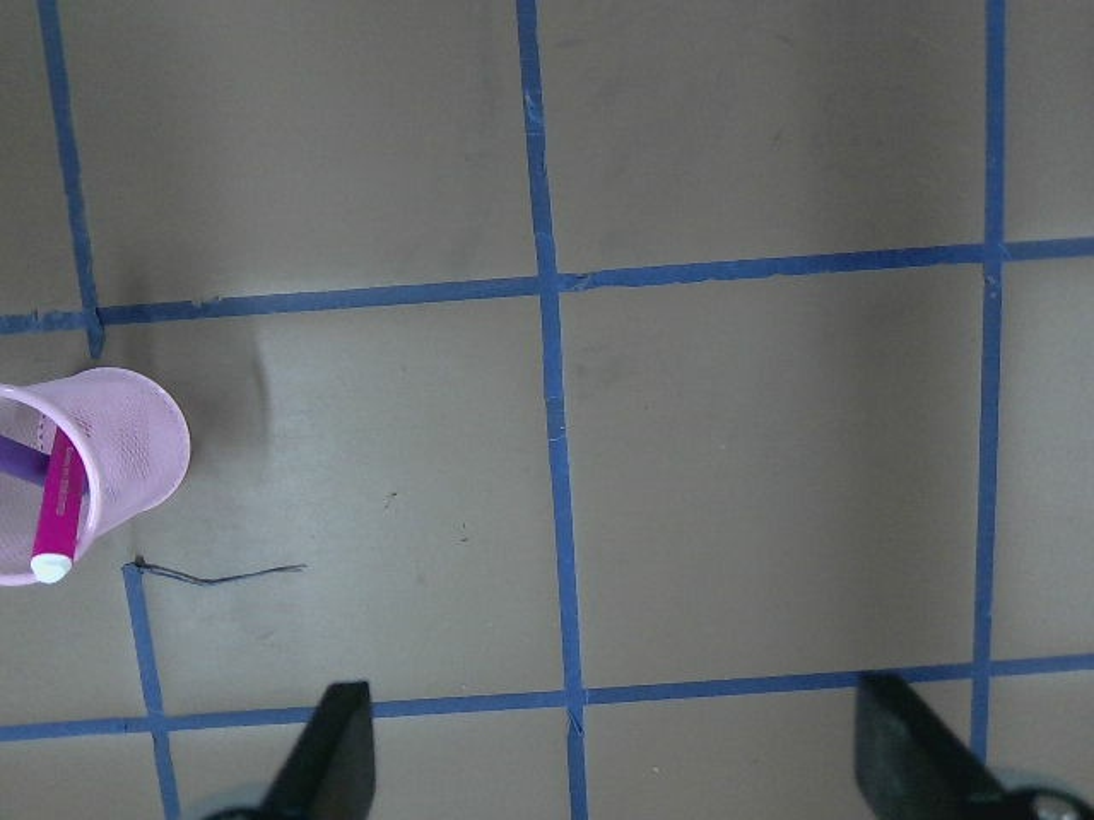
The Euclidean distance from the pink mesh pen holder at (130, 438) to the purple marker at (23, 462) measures 0.06 m.
